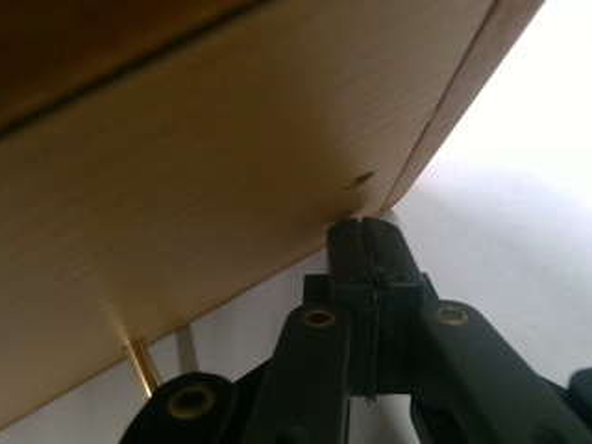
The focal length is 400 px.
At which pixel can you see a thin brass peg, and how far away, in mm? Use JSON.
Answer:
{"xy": [145, 367], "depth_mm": 101}

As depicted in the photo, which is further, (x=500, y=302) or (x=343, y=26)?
(x=500, y=302)

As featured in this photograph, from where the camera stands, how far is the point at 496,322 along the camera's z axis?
0.345 feet

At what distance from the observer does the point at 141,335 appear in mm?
95

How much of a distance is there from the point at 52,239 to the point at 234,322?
0.089 metres

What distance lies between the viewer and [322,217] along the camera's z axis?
0.275 ft

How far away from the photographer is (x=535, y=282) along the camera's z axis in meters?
0.108

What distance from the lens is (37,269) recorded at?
1.85 inches

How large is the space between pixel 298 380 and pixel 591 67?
16.1 cm

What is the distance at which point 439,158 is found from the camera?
139 mm

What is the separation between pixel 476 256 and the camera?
117 mm

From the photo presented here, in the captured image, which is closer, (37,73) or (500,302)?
(37,73)

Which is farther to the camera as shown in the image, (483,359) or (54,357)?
(54,357)

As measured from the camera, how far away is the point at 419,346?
68 mm

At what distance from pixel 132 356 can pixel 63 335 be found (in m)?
0.035

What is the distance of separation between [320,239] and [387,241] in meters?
0.020

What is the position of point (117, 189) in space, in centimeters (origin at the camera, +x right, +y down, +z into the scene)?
(-1.8, -0.3, 4.1)

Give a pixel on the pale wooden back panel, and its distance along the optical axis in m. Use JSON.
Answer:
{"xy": [165, 195], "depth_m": 0.046}

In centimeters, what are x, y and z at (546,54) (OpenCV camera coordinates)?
(9.9, -6.6, 15.0)
